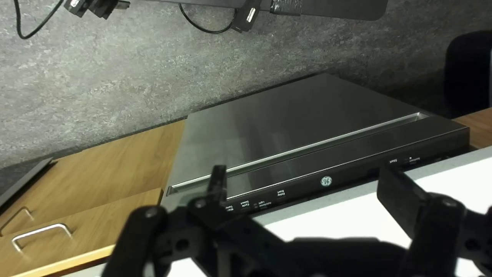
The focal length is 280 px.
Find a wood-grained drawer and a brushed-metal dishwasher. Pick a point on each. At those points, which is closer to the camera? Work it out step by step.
Wood-grained drawer: pixel (92, 229), depth ≈ 54.4 cm
Brushed-metal dishwasher: pixel (291, 119), depth ≈ 75.6 cm
Comparison: 54.4 < 75.6
Closer: wood-grained drawer
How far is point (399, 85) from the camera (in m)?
1.32
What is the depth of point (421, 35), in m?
1.25
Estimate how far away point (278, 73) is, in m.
1.24
